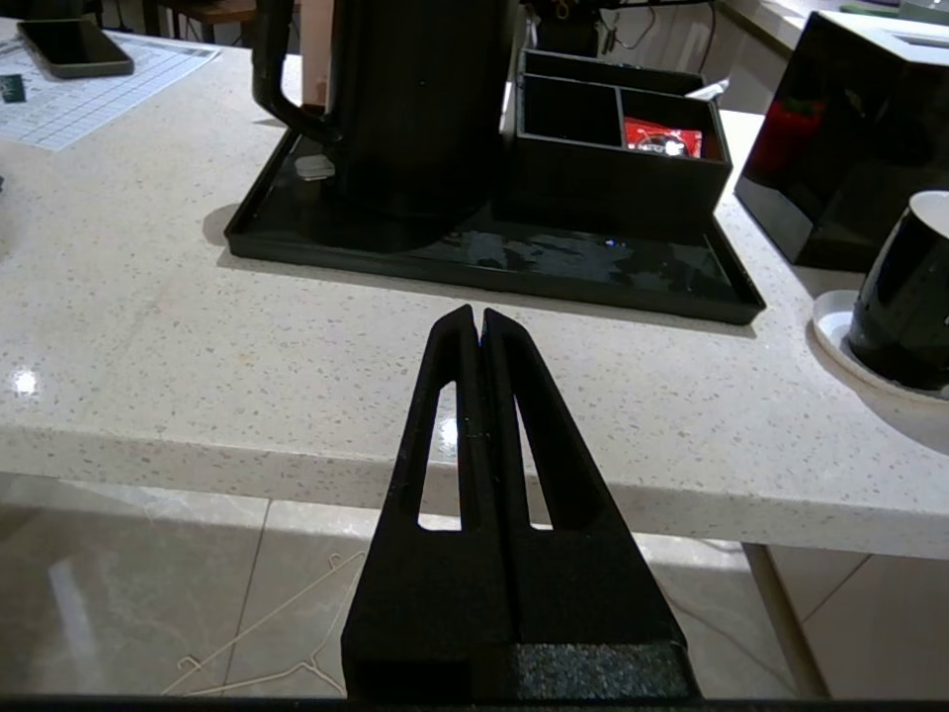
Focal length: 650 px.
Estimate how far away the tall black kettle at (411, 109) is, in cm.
44.7
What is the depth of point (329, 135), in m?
0.458
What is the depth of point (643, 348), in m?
0.398
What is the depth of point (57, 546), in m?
1.226
